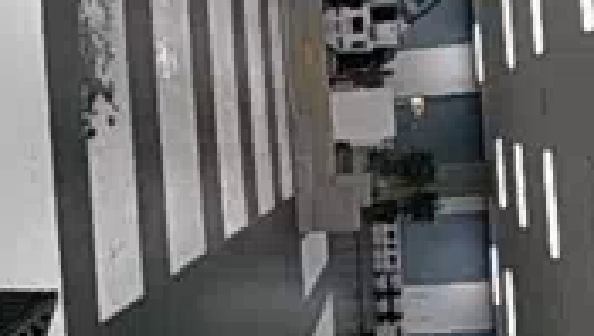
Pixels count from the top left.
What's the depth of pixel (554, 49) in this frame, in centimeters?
757.2 centimeters.
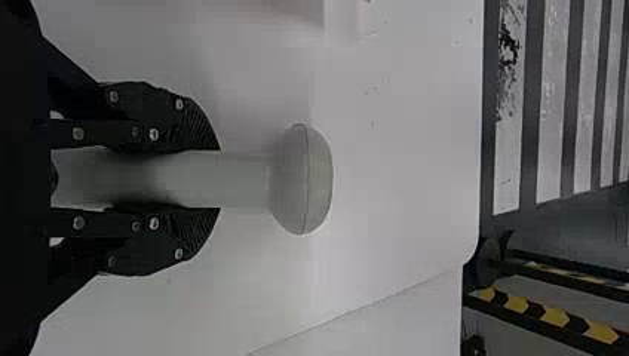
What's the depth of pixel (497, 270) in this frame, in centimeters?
208.2 centimeters.
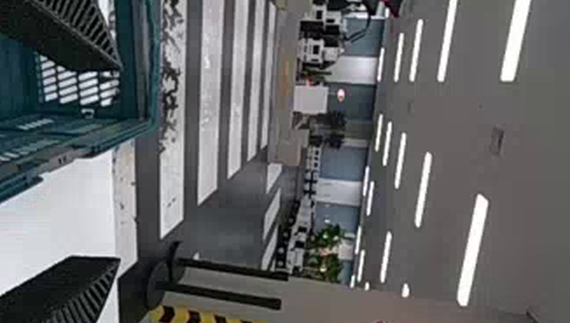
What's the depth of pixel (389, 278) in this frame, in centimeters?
834.4 centimeters.
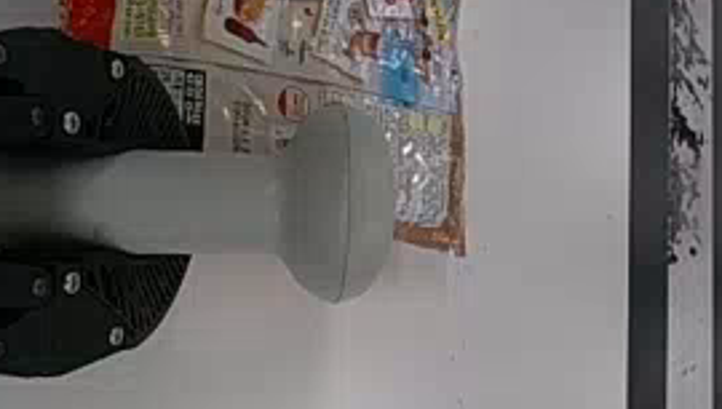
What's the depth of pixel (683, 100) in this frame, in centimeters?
230.0 centimeters.
